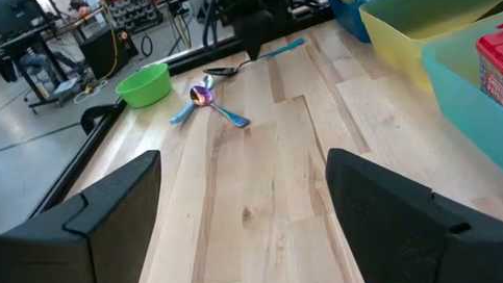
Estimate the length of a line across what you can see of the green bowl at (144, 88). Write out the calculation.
Physical size ≈ 10.5 cm
Edge pixels: (123, 98), (169, 75)
Size in pixels = √((169 − 123)² + (98 − 75)²) = 51 px
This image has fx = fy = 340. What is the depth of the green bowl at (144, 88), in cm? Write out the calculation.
Depth = focal length × physical size / size in pixels = 340 × 10.5 / 51 = 70.0 cm
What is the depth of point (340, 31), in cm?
63.6
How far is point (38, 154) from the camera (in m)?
3.242
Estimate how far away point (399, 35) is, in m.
0.375
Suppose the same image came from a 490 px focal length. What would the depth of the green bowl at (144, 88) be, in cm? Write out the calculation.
Depth = focal length × physical size / size in pixels = 490 × 10.5 / 51 = 100.9 cm
